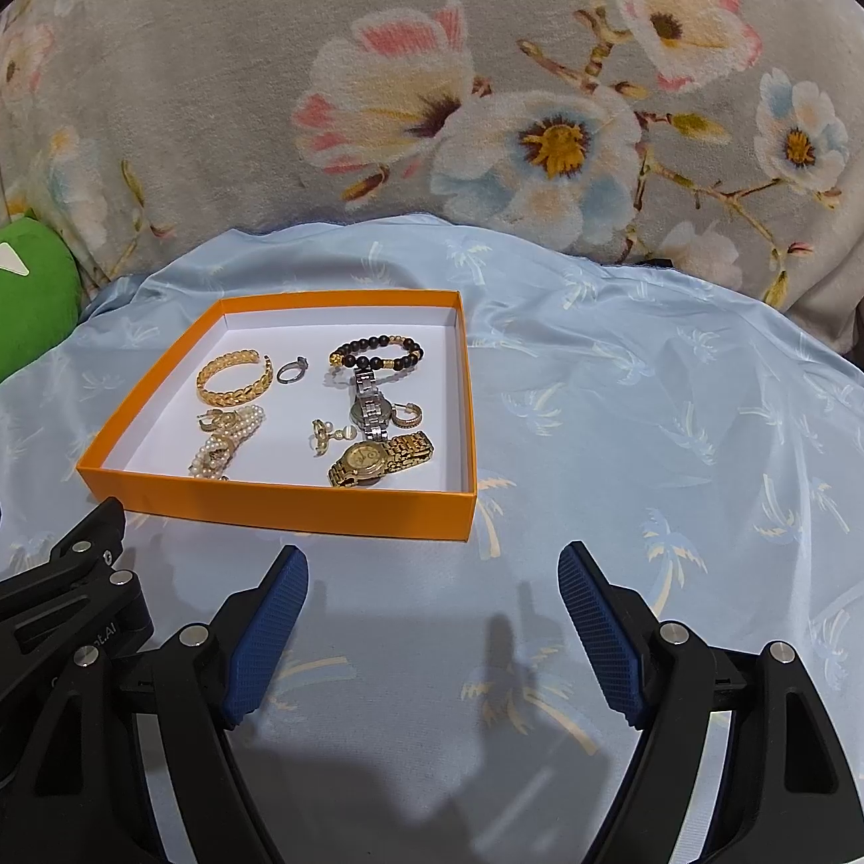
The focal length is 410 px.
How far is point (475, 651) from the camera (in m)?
0.135
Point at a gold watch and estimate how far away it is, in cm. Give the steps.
Position in the image: (365, 460)
Edge pixels: (329, 471), (430, 443)
Size in the image = √((430 - 329)² + (471 - 443)²) = 105 px
Physical size ≈ 5.3 cm
Distance from the camera = focal length · physical size / size in the image = 410 · 5.3 / 105 = 20.7 cm
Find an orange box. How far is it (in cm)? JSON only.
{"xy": [144, 448], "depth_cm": 21.1}
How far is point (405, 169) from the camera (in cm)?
34.6
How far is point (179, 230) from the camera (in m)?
0.371
